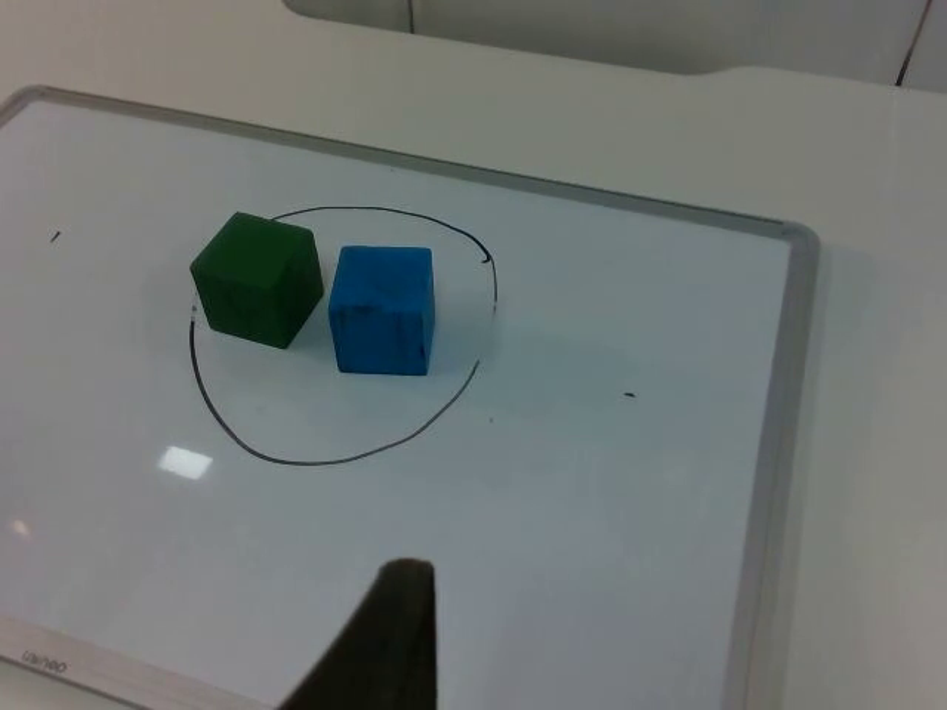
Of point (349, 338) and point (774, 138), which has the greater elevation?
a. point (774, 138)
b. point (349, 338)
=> b
